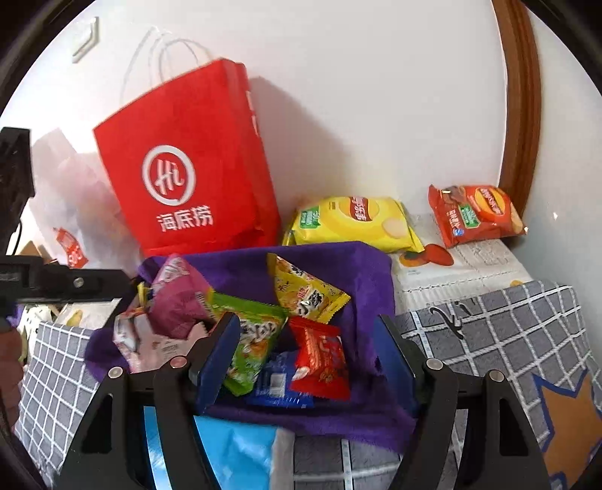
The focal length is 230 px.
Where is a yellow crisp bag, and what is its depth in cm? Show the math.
Location: (354, 222)
Edge pixels: (294, 217), (412, 227)
Apparent size = √((412 - 294)² + (227 - 217)²) = 118 px
Physical size ≈ 16.8 cm
Depth = focal length × physical size / apparent size = 230 × 16.8 / 118 = 32.7 cm
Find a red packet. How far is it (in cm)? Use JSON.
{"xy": [319, 358], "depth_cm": 16.2}
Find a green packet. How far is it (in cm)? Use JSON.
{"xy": [251, 335], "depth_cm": 16.8}
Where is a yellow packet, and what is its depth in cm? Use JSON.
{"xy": [304, 290], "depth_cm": 21.6}
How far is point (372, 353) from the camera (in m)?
0.161
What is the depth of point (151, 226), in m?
0.293
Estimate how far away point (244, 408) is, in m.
0.149
